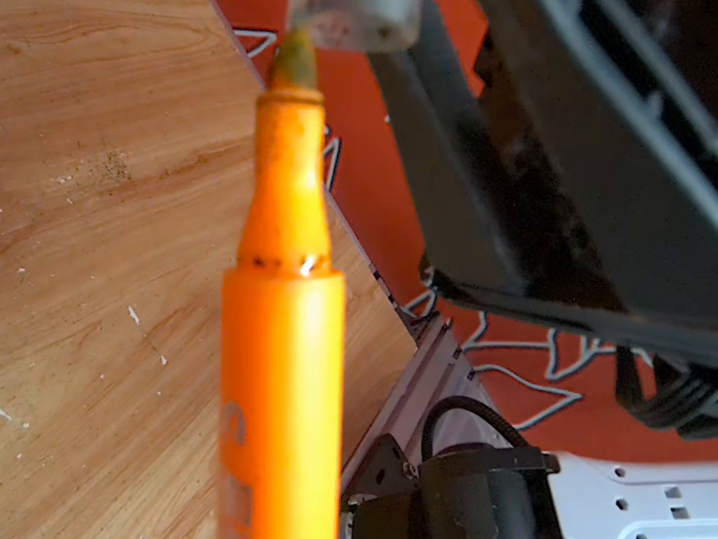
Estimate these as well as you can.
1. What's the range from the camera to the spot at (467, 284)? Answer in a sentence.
I'd say 0.118 m.
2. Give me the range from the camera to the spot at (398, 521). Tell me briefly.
About 0.394 m from the camera.
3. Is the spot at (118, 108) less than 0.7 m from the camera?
yes
